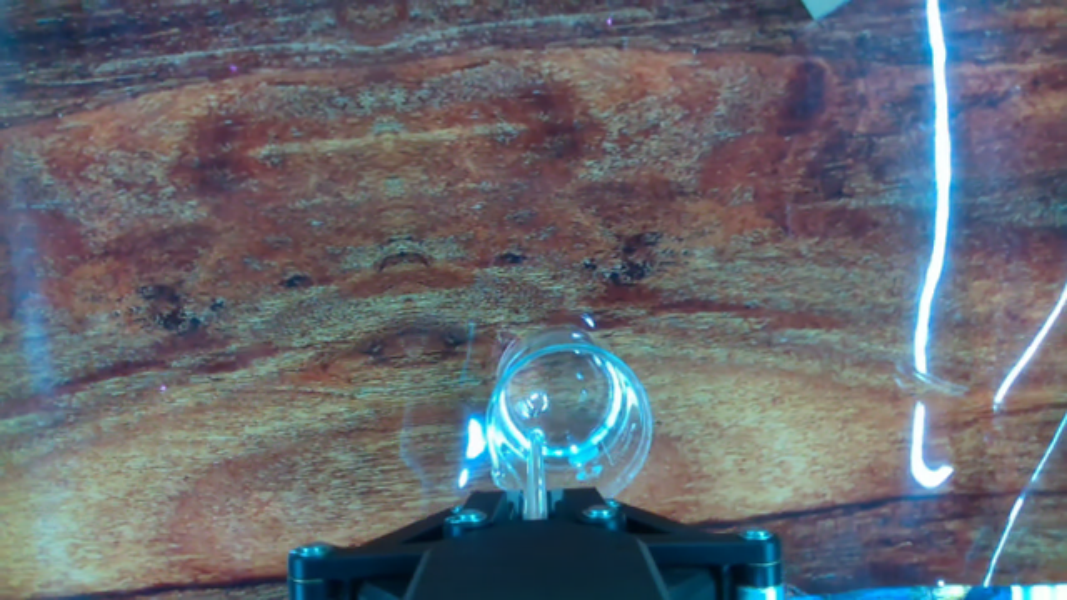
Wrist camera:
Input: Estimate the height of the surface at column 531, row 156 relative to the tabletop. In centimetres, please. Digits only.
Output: 0.0
